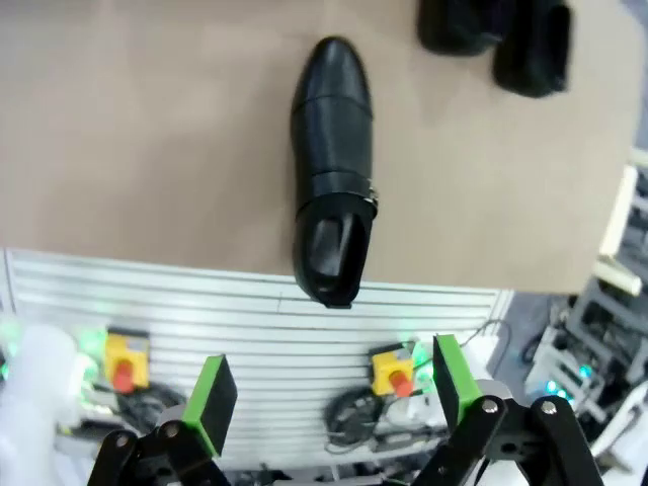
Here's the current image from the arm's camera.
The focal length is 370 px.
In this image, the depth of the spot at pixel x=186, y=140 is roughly 0.345 meters.
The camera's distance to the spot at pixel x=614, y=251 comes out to 1.006 meters.
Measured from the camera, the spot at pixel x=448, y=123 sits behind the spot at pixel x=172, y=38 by 0.120 meters.
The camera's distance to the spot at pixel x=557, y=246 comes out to 0.567 meters.
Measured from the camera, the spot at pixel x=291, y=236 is 0.420 meters away.
